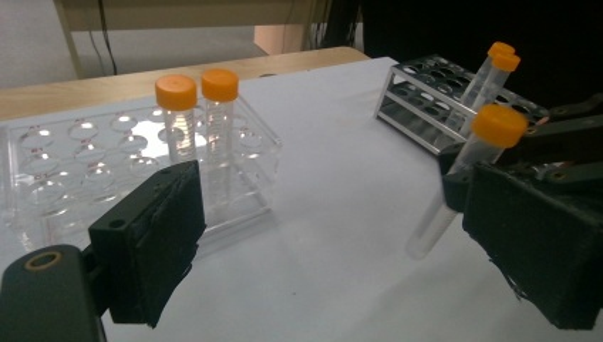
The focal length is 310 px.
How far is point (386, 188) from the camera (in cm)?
31.3
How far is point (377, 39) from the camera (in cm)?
140.2
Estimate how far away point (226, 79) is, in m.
0.173
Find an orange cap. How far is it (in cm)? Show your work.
Position in the image: (174, 86)
Opposite edges: (155, 92), (195, 92)
Span in the image = 195 - 155 = 40 px
Actual span ≈ 2.0 cm
Distance = focal length · actual span / span in the image = 310 · 2.0 / 40 = 15.5 cm
